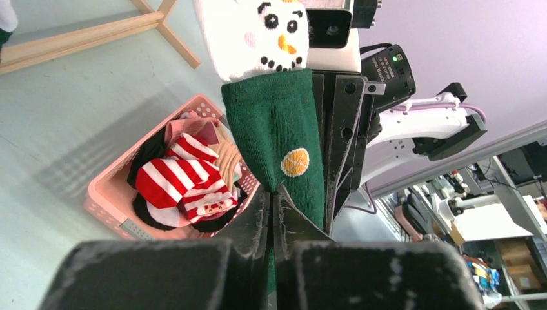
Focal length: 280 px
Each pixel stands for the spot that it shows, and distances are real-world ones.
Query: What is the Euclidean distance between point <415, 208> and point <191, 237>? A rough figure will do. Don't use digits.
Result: One hundred three centimetres.
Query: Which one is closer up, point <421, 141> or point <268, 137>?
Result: Point <268, 137>.
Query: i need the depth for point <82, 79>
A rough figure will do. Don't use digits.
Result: Forty-nine centimetres.
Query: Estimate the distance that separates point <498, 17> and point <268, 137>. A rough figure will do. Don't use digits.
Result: Eighty-three centimetres.
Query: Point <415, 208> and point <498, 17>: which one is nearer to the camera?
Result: Point <498, 17>.
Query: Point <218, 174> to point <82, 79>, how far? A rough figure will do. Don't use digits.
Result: Thirty centimetres.
